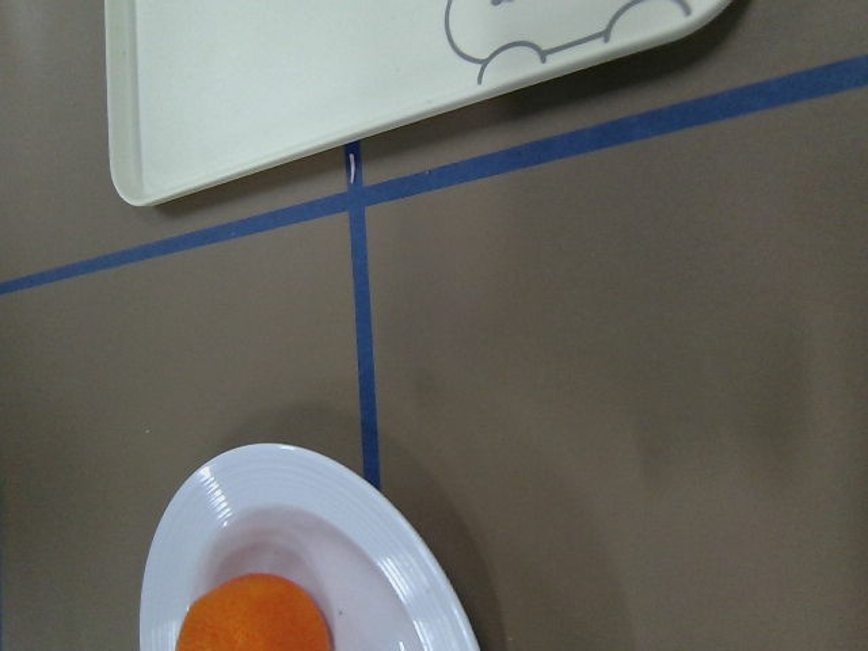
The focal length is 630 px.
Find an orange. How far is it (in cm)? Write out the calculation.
Location: (258, 610)
Edges: (187, 612), (320, 612)
Span in pixels = 320 - 187 = 133 px
Physical span ≈ 6.1 cm
Depth = focal length × physical span / span in pixels = 630 × 6.1 / 133 = 28.9 cm
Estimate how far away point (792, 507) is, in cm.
20.9
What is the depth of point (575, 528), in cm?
25.0
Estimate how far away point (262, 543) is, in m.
0.322
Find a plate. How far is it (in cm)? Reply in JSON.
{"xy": [275, 509], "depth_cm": 30.4}
